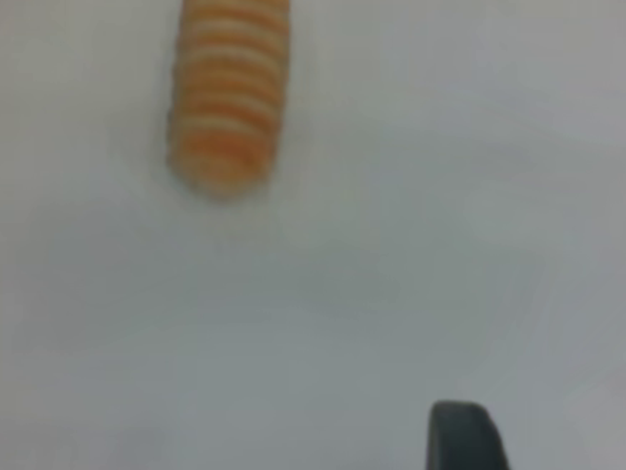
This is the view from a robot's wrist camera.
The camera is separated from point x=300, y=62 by 52.5 cm.
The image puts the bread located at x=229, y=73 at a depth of 46.4 cm.
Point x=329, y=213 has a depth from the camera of 48.0 cm.
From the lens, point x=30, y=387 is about 42.5 cm away.
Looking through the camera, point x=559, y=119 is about 51.7 cm away.
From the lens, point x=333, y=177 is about 49.0 cm away.
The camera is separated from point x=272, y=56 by 48.1 cm.
